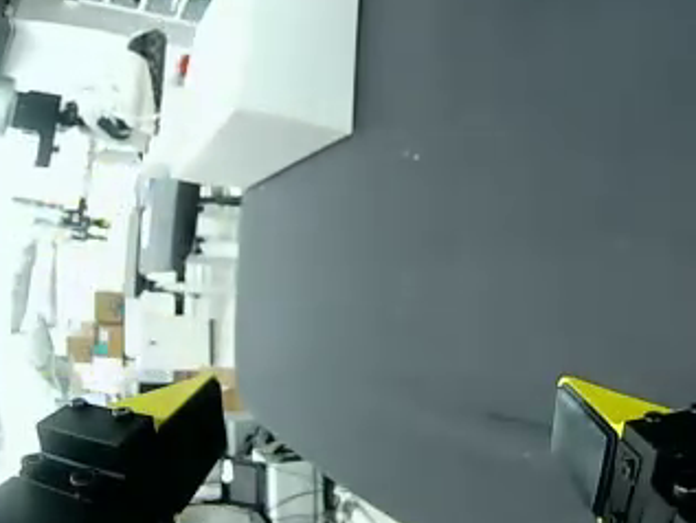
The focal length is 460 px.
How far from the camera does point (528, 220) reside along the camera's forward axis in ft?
0.987

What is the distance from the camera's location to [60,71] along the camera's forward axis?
3828 millimetres

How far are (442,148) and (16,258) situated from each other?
158.9 centimetres

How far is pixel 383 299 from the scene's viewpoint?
44.4 centimetres

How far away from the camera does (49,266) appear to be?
2064 mm

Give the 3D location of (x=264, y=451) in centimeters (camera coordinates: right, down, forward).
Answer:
(-38.1, 84.5, 192.9)

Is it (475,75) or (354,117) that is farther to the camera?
(354,117)

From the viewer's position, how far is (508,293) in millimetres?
313

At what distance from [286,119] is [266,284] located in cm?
30.6

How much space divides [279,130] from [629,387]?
432mm

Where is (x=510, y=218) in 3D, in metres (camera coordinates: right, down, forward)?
(0.115, -0.030, 0.314)

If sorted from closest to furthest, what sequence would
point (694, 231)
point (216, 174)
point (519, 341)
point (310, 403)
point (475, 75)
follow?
point (694, 231) < point (519, 341) < point (475, 75) < point (310, 403) < point (216, 174)

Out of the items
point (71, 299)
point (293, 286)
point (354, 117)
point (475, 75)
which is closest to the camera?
point (475, 75)

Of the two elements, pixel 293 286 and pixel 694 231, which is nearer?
pixel 694 231

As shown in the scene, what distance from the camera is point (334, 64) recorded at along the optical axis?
0.500 metres

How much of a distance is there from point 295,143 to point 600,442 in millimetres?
524

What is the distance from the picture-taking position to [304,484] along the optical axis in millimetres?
1854

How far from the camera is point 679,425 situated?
0.064 metres

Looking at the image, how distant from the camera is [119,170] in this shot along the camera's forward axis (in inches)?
149.64

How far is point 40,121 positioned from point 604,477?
76.0 centimetres

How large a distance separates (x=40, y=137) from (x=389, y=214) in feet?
1.793

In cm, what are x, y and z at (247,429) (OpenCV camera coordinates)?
(-53.7, 87.9, 228.8)

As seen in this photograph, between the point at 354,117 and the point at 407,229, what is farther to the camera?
the point at 354,117
